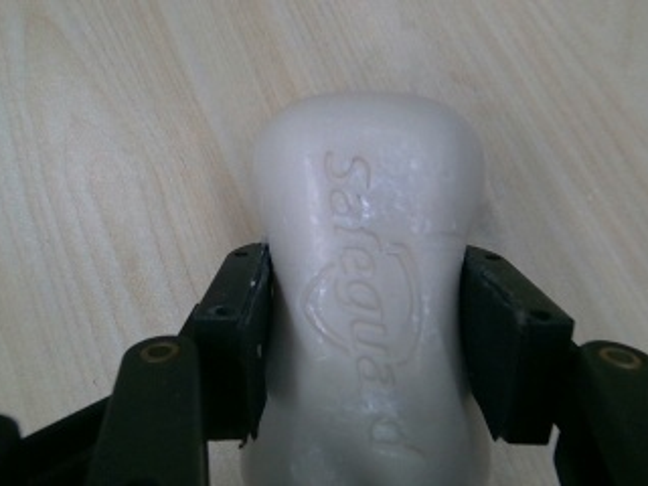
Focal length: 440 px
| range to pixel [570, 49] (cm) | 14 |
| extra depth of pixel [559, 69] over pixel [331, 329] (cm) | 7 |
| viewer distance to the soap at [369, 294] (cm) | 7 |
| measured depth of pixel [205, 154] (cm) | 13 |
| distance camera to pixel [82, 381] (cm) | 12 |
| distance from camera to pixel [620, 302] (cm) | 13 |
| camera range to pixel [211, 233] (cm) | 13 |
